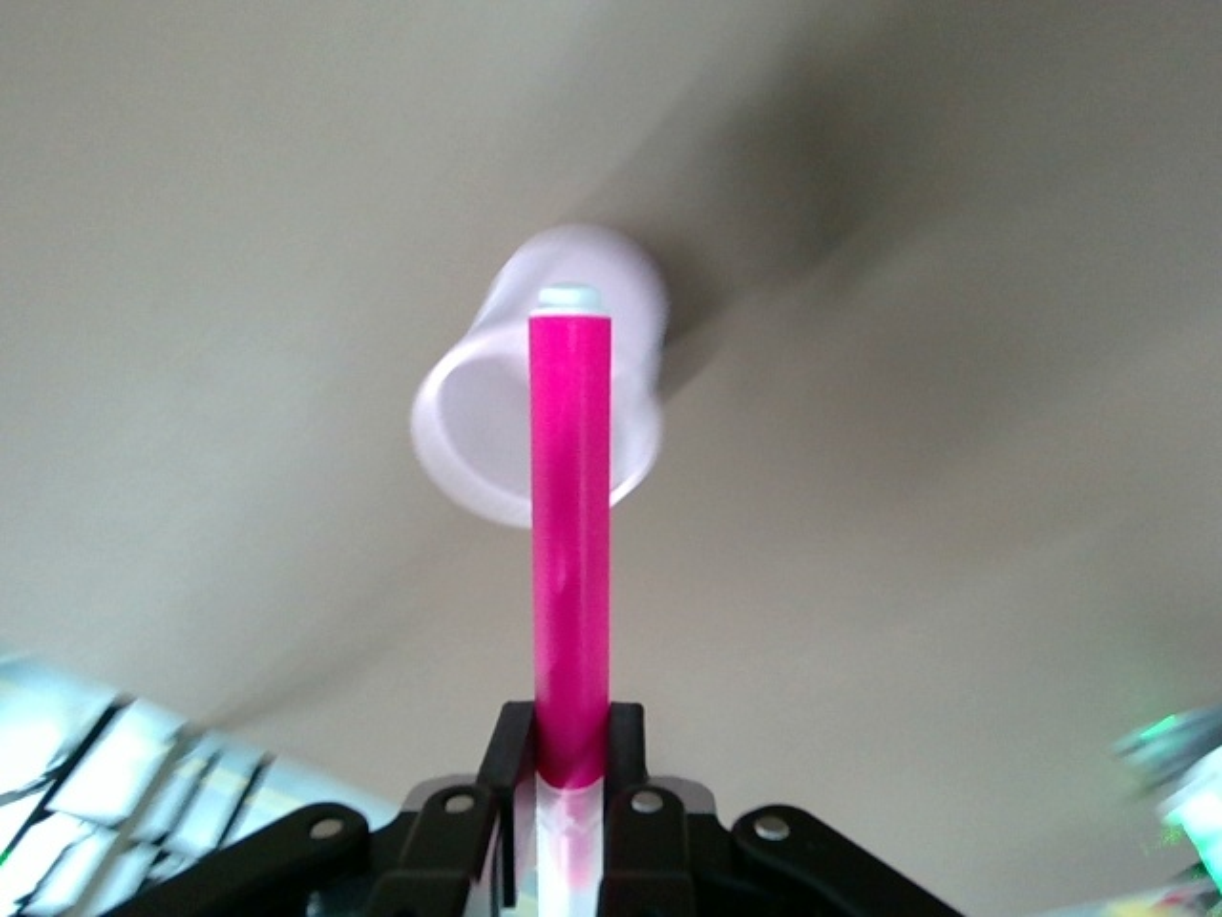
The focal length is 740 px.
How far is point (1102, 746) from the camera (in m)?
0.533
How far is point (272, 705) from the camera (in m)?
0.616
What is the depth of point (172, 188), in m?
0.329
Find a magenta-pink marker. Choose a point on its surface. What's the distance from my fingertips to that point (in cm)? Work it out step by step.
Where the fingertips would meet: at (570, 746), depth: about 16.4 cm
Magenta-pink marker: at (569, 325), depth: about 11.6 cm
Forward = object depth - fingertip depth = 11.6 - 16.4 = -4.8 cm
Right of the fingertips: about 0.3 cm
Down from the fingertips: about -8.4 cm
Total distance = sqrt(forward^2 + right^2 + down^2) = sqrt((-4.8)^2 + 0.3^2 + (-8.4)^2) = 9.7 cm
